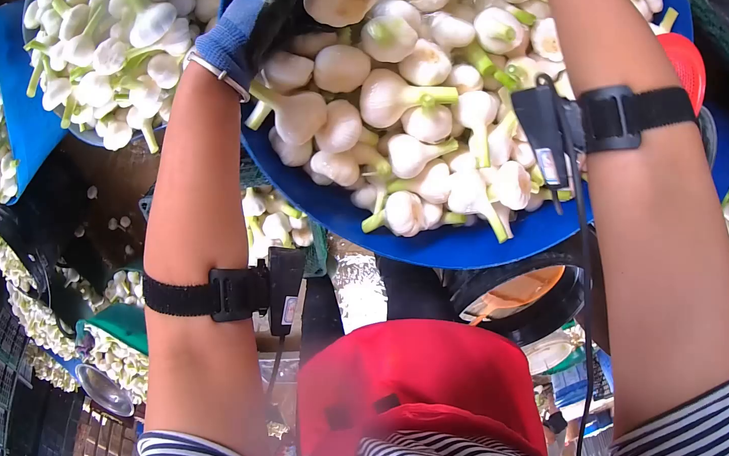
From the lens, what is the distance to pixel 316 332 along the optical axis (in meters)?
0.71

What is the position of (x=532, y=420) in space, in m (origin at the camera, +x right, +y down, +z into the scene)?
(0.245, 0.284, 0.343)

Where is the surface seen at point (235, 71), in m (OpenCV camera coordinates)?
(-0.093, -0.111, 0.188)

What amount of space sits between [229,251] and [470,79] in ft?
0.98

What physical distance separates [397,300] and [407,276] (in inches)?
2.01

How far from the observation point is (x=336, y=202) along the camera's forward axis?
40.0 centimetres

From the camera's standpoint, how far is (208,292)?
0.602ft

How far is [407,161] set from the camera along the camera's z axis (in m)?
0.33

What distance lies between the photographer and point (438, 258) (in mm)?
413

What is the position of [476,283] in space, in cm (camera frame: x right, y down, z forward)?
(21.4, 10.6, 55.9)

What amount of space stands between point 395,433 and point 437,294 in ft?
1.06

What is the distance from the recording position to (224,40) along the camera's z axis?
0.565ft

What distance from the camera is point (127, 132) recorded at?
40.8 centimetres

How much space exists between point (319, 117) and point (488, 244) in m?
0.30

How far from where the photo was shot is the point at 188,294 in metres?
0.18

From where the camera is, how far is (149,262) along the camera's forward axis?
0.576 ft
